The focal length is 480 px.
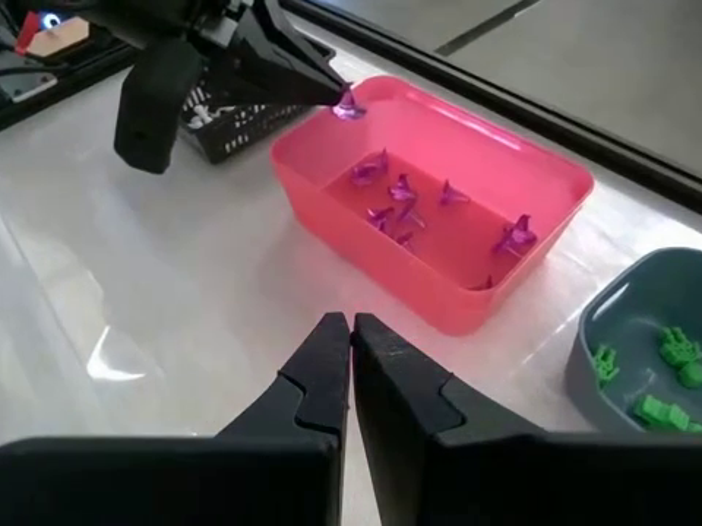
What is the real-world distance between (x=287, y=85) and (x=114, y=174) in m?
0.232

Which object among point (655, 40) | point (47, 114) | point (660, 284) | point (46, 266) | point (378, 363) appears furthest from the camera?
point (655, 40)

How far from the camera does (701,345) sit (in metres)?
0.292

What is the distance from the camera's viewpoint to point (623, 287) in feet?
0.892

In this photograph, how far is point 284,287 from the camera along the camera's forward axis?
13.37 inches

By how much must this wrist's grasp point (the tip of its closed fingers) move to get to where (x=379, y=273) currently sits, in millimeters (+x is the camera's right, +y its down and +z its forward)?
(16, -11, 208)

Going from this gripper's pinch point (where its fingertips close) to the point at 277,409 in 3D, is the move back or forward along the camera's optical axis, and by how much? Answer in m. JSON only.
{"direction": "back", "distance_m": 0.046}

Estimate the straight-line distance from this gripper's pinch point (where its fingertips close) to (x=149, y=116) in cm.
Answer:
15.9

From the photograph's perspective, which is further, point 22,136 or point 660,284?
point 22,136

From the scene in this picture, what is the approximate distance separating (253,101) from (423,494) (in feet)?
0.868

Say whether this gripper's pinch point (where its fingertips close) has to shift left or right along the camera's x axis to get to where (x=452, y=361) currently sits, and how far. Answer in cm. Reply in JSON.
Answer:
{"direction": "right", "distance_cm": 6.1}

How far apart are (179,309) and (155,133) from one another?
0.152m

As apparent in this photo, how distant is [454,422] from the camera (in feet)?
0.207

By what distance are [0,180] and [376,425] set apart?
490 millimetres

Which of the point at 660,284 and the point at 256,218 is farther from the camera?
the point at 256,218

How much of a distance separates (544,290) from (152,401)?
0.266m

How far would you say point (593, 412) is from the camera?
264 millimetres

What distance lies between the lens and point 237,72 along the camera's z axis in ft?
0.866

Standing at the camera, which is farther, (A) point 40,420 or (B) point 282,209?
(B) point 282,209

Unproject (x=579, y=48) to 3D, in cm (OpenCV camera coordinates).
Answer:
(90.8, -85.4, 196.3)

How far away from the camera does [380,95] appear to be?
38.0 centimetres

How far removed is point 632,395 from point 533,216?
0.421ft

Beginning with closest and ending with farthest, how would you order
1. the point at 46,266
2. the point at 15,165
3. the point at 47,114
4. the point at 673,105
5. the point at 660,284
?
the point at 660,284, the point at 46,266, the point at 15,165, the point at 47,114, the point at 673,105

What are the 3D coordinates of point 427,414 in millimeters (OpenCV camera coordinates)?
(10, 20, 65)

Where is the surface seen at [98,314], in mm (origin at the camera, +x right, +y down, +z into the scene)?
(-183, 38, 331)

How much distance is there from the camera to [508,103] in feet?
1.423

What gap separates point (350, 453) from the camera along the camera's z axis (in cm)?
27.1
